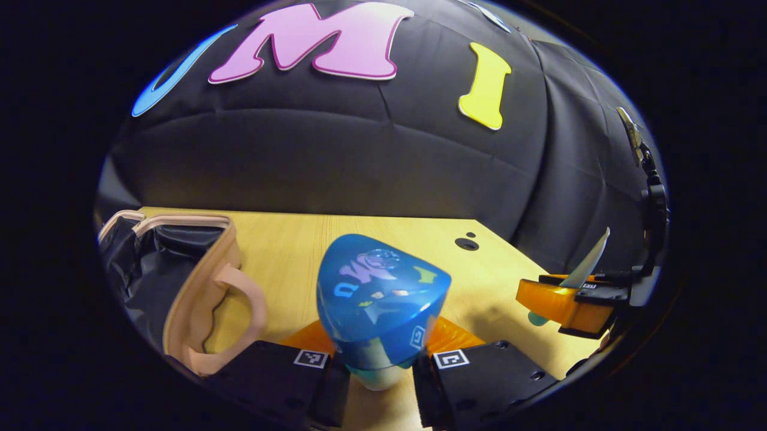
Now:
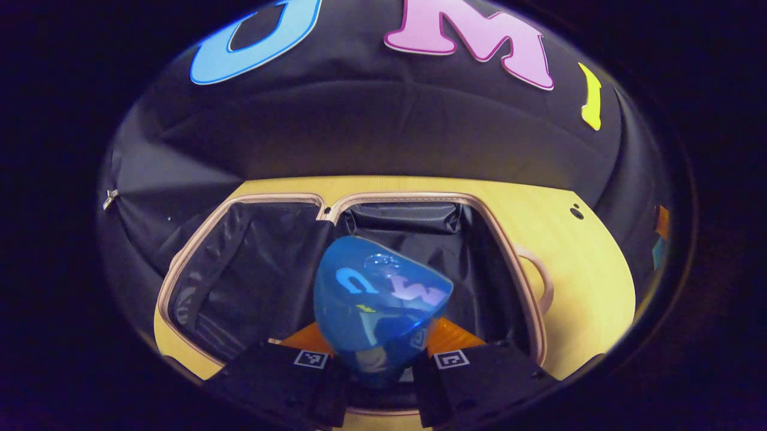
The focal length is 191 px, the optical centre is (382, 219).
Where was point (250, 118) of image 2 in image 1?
[147, 149]
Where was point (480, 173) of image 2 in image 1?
[312, 204]
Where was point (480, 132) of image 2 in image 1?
[288, 151]
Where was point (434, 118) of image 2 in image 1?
[239, 143]
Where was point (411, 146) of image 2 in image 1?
[230, 176]
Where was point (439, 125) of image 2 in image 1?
[245, 150]
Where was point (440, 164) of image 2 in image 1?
[261, 195]
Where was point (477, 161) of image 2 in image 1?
[299, 188]
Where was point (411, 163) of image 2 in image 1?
[236, 194]
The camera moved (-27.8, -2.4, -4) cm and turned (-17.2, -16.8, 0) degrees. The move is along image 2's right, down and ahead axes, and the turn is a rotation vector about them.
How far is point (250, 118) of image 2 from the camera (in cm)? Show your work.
Same point in image 1: (147, 149)
Lens distortion: too large to triangulate
Estimated depth ≈ 26.4 cm
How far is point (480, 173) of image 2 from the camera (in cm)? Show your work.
Same point in image 1: (312, 204)
Lens distortion: too large to triangulate
Estimated depth ≈ 42.0 cm
